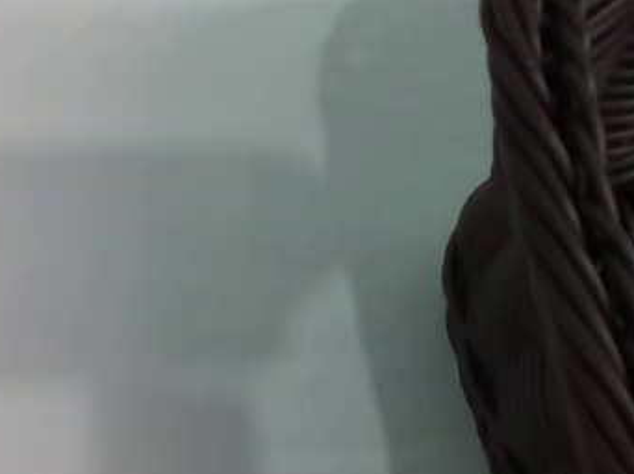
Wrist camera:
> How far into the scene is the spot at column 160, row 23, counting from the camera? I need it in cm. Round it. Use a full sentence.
Measured from the camera, the spot at column 160, row 23 is 31cm away.
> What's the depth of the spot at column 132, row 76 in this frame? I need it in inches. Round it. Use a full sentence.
The z-distance from the camera to the spot at column 132, row 76 is 12in.
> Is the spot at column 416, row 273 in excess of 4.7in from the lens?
yes
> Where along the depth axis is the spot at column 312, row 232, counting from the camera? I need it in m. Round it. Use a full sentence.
The spot at column 312, row 232 appears at a camera distance of 0.29m.
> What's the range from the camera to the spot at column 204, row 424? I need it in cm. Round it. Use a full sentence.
The spot at column 204, row 424 lies at roughly 27cm from the camera.
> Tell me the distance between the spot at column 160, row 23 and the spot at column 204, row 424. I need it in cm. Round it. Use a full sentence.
In the real scene, the spot at column 160, row 23 and the spot at column 204, row 424 are separated by 11cm, point to point.
